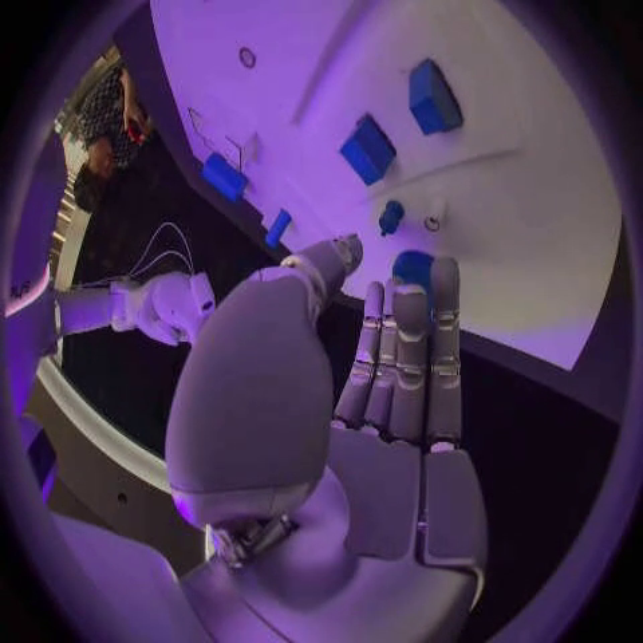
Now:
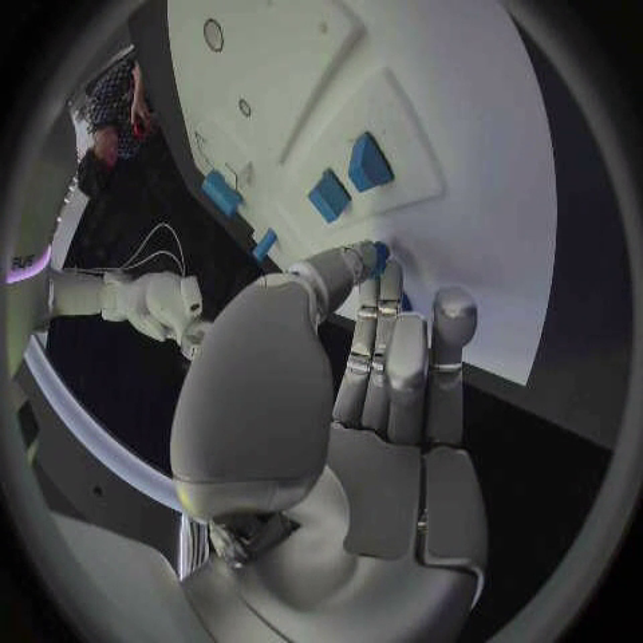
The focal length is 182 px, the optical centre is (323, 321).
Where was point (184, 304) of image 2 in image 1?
[195, 304]
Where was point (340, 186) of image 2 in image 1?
[383, 137]
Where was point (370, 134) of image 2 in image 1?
[432, 62]
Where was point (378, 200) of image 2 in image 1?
[435, 153]
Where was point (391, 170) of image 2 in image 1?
[460, 111]
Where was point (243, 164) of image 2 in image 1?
[247, 133]
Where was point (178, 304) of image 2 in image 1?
[189, 304]
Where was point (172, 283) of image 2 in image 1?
[180, 283]
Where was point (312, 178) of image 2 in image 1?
[341, 133]
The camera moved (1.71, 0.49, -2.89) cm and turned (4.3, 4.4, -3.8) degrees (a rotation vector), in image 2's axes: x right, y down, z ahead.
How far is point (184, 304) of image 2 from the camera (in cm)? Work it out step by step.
Match in image 1: (195, 304)
Lens distortion: too large to triangulate
Depth ≈ 28.3 cm
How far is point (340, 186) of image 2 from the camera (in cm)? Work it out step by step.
Match in image 1: (383, 137)
Lens distortion: too large to triangulate
Depth ≈ 10.5 cm
